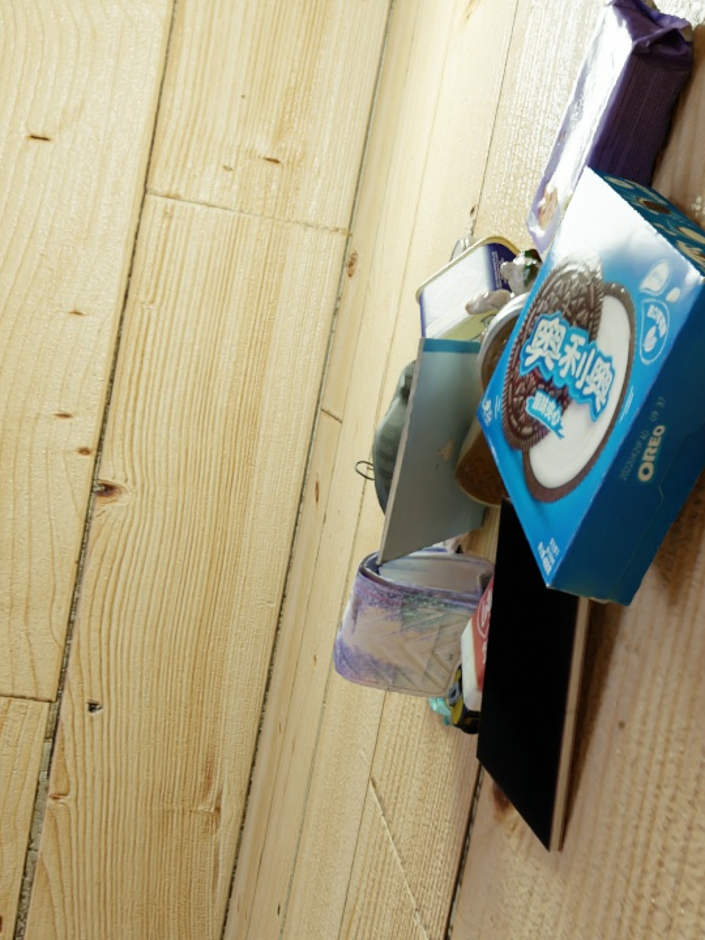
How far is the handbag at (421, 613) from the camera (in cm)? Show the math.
Edges: (432, 547), (386, 690)
Actual size ≈ 13.8 cm
Apparent size = √((432 - 386)² + (690 - 547)²) = 150 px
Focal length ≈ 1200 px
Depth = focal length × actual size / apparent size = 1200 × 13.8 / 150 = 110.4 cm
